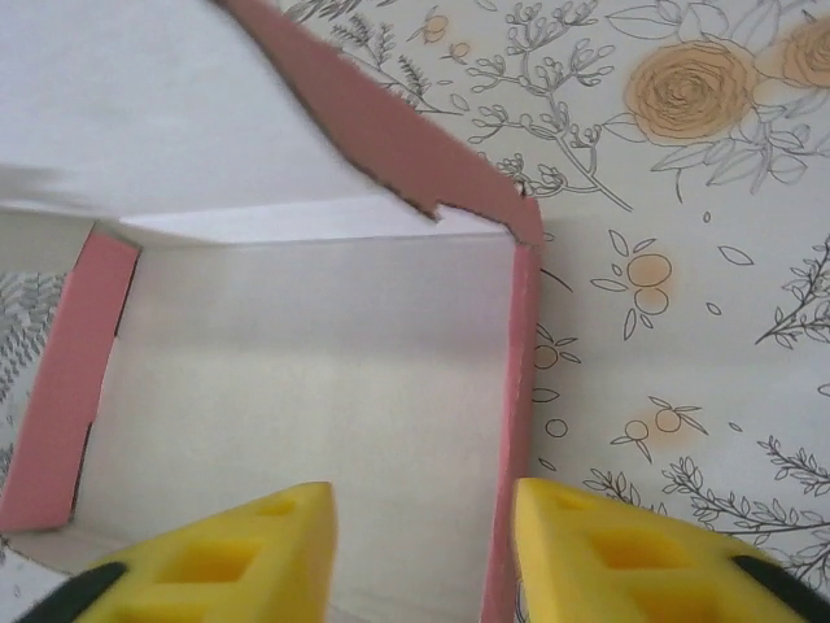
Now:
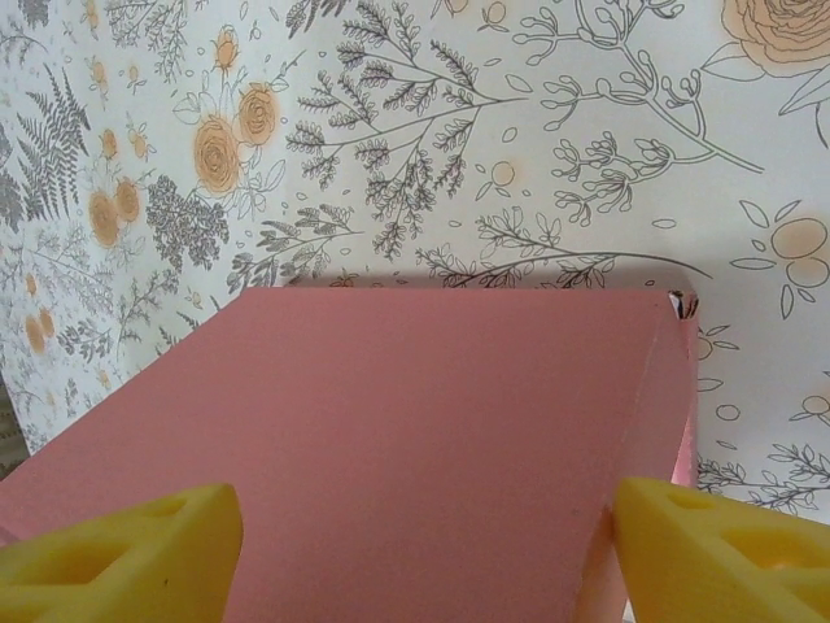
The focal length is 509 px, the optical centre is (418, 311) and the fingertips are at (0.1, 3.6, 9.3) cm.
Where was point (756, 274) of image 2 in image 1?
[610, 295]
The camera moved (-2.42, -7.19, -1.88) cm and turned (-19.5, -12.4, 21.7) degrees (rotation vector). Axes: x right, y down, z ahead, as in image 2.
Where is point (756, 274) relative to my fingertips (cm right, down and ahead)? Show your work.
Same point in image 1: (610, 295)
Lens distortion: small
Corrected for the turn = (610, 295) rotated by (19.5, 12.4, -21.7) degrees = (715, -11)
Parallax in y = -11 − 274 = -285 px
Pixels from centre = -11 − 311 = -322 px
Depth = (focal length × move down − pixels from centre × move ahead) ÷ parallax = (509 × (-7.19) − (-322) × (-1.88)) ÷ (-285) = (-3659.71 − 605.36) ÷ (-285) = -4265.07 ÷ (-285) = 15.0 cm
Right of the camera = (x − centre x) × depth ÷ focal length = (756 − 418) × 15.0 ÷ 509 = 10.0 cm
Down from the camera = (y − centre y) × depth ÷ focal length = (274 − 311) × 15.0 ÷ 509 = -1.1 cm
From the fingertips = (right, down, depth) − fingertips = (10.0, -1.1, 15.0) − (0.1, 3.6, 9.3) = (9.9, -4.7, 5.7) cm
Would the fingertips close on that exact spot? no
